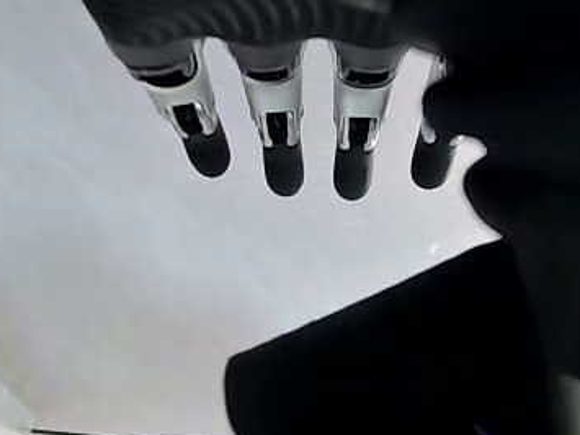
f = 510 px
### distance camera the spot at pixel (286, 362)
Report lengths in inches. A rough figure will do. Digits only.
4

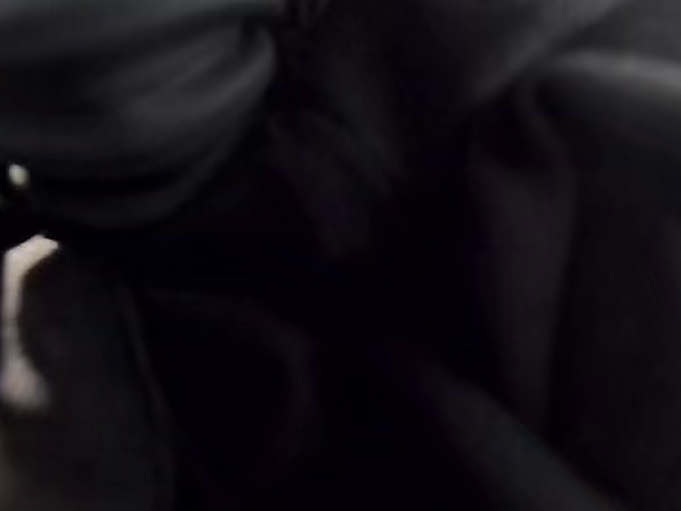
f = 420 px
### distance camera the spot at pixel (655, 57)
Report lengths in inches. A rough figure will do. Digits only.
3

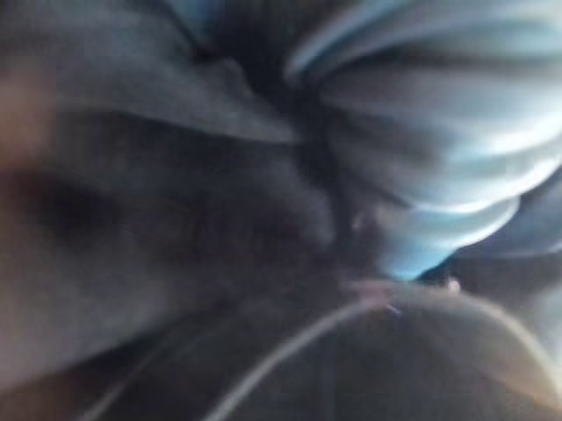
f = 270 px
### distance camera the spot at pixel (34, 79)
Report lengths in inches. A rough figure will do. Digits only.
2

